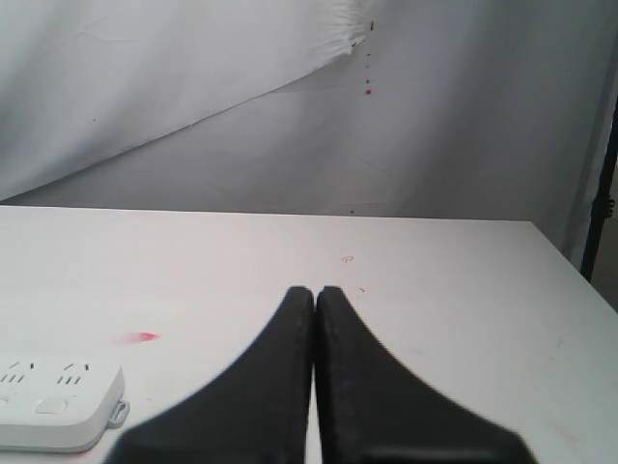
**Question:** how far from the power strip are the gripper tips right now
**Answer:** 29.8 centimeters.

